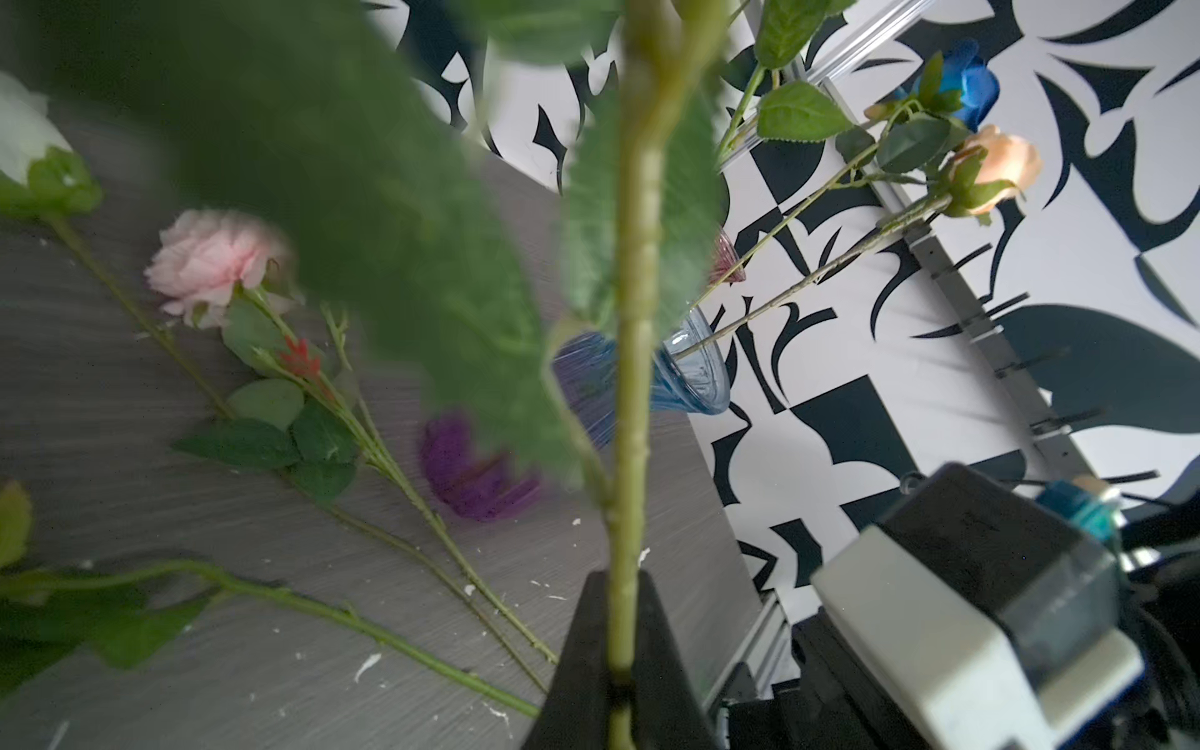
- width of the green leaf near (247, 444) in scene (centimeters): 2.7
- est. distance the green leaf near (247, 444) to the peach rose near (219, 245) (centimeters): 10.2
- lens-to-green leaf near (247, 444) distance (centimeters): 23.5
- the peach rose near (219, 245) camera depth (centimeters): 22.5
